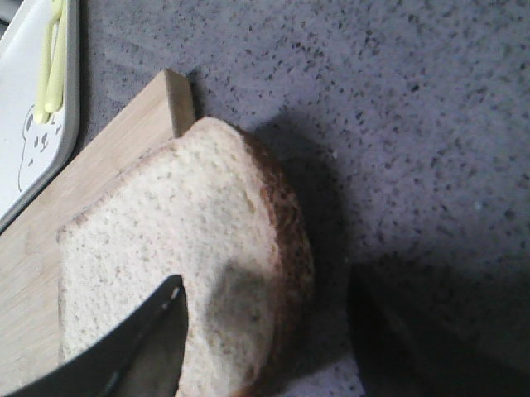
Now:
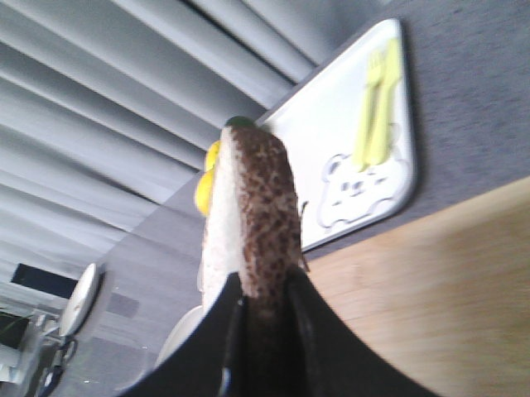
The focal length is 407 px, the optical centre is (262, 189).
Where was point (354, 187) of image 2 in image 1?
[42, 141]
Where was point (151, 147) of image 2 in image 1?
out of view
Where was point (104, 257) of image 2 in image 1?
out of view
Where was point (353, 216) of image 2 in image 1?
[40, 174]
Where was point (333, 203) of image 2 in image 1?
[29, 162]
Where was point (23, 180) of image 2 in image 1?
out of view
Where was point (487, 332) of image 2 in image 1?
hidden
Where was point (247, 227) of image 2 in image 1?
moved
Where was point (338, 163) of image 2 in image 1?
[32, 115]
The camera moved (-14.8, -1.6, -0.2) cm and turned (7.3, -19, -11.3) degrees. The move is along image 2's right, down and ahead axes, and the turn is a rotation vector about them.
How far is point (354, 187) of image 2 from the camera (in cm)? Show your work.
Match in image 1: (42, 141)
Lens distortion: small
Corrected for the turn = (42, 141) rotated by (-7.3, 19, 11.3) degrees = (202, 171)
Disparity in x = 202 - 354 = -152 px
Pixels from centre = 202 - 262 = -60 px
Depth = (focal length * move right - pixels from centre * move ahead) / disparity = (407 * (-14.8) - (-60) * (-0.2)) / (-152) = (-6023.6 - 12) / (-152) = -6035.6 / (-152) = 39.7 cm
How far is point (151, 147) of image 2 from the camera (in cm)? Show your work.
Match in image 1: out of view, so can't triangulate
Depth ~ 85.0 cm
